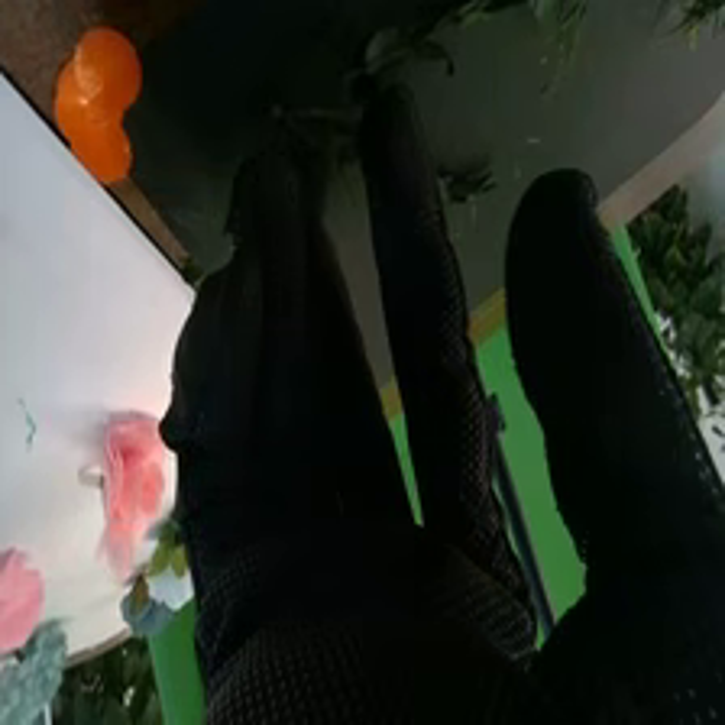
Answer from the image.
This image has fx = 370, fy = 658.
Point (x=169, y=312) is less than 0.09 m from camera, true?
no

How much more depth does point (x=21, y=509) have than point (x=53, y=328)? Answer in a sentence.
The depth of point (x=21, y=509) minus the depth of point (x=53, y=328) comes out to 0.051 m.

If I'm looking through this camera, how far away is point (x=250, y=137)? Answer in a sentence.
Relative to the camera, point (x=250, y=137) sits at a depth of 0.113 m.

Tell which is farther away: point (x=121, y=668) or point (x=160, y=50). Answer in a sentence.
From the camera's viewpoint, the farther of point (x=121, y=668) and point (x=160, y=50) is point (x=121, y=668).

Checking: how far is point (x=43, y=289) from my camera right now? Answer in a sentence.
Relative to the camera, point (x=43, y=289) sits at a depth of 0.110 m.

